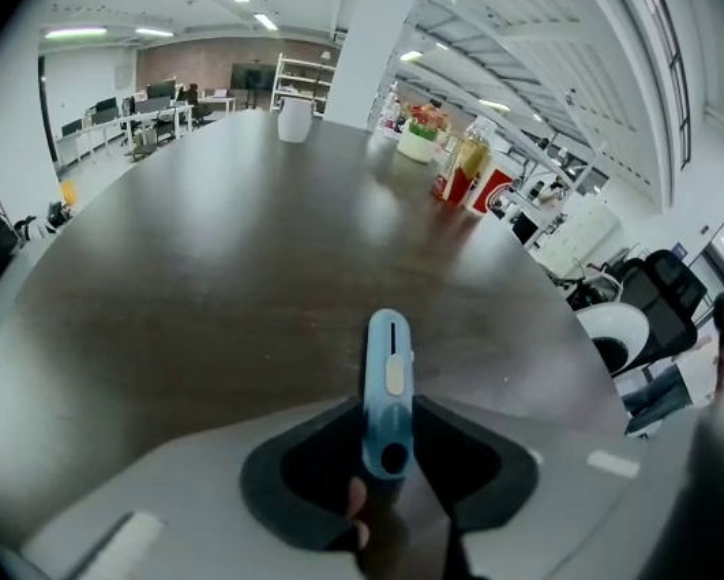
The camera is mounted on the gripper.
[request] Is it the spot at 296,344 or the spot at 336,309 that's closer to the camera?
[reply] I'd say the spot at 296,344.
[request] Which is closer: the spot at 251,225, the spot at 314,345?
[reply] The spot at 314,345 is closer to the camera.
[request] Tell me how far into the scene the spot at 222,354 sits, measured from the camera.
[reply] Roughly 10.6 centimetres.
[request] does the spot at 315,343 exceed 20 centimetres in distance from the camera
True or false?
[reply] false
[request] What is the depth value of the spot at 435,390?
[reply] Estimated at 12.4 centimetres.
